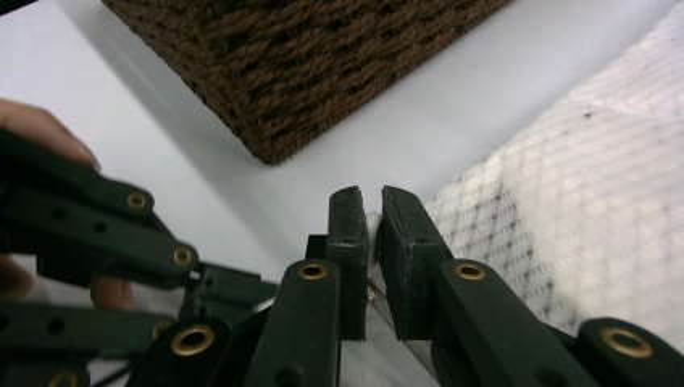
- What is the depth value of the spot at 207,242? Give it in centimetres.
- I'd say 16 centimetres.
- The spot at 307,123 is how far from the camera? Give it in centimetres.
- It's about 17 centimetres away.
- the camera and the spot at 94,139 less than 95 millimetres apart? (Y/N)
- N
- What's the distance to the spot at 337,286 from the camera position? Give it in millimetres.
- The camera is 62 millimetres from the spot at 337,286.
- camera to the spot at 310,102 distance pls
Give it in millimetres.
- It's 159 millimetres away.
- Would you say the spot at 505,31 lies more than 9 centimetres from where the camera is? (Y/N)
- Y
